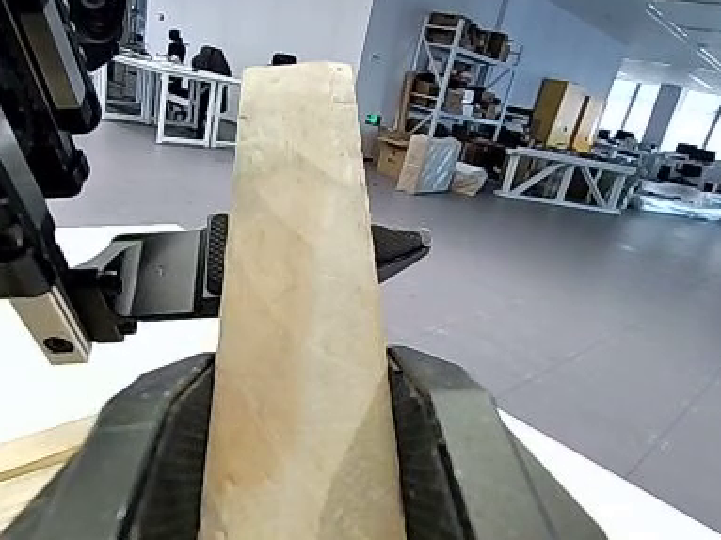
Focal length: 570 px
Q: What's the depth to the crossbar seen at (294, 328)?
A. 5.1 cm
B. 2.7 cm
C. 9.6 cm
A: C
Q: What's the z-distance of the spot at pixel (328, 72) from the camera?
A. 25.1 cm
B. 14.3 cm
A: B
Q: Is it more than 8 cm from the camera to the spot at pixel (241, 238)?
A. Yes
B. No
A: A
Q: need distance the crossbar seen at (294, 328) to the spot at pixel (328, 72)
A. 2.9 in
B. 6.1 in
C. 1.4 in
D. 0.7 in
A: A
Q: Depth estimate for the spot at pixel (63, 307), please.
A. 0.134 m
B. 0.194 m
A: A
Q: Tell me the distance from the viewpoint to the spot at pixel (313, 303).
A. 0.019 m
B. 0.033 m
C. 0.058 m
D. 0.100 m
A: D
